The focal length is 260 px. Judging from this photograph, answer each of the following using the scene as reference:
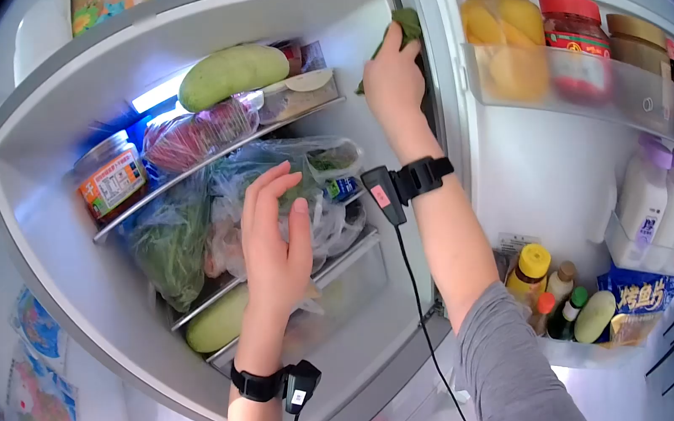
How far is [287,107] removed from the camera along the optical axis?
34.2 centimetres

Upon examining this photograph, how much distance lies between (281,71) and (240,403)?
1.378ft

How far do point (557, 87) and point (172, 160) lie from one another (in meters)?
0.44

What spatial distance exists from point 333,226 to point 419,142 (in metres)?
0.20

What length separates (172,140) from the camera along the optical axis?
0.25 m

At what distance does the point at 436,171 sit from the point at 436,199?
29mm

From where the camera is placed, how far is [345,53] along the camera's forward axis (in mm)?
408

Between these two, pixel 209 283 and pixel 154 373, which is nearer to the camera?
pixel 154 373

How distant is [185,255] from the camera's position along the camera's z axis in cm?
30.8

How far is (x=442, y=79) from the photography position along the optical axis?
0.27m

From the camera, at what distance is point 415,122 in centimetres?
26.1

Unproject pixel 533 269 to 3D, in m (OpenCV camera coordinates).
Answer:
(0.292, 0.084, 0.297)

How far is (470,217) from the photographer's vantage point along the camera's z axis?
0.25 metres

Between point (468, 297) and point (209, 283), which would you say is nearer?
point (468, 297)

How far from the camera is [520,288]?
0.32m

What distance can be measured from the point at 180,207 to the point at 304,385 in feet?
0.94

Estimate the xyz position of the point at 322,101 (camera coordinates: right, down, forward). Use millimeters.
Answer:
(-23, -173, 388)

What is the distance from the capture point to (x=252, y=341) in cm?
21.9

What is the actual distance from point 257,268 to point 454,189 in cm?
20.8

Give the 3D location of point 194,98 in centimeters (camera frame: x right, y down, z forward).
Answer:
(-16.5, -13.1, 24.8)
